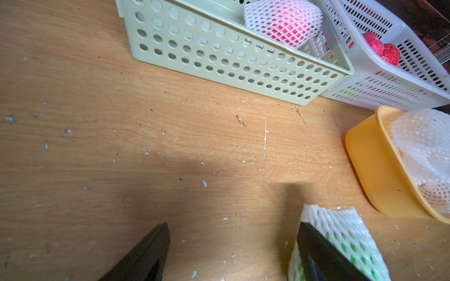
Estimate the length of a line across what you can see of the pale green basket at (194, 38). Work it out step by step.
Real size ~ 27.3 cm
Edge pixels: (118, 11), (348, 75)
Size in pixels = sqrt((348 - 118)**2 + (75 - 11)**2) = 239 px
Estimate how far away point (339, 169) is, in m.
0.254
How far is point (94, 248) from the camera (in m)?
0.116
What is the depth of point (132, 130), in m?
0.159
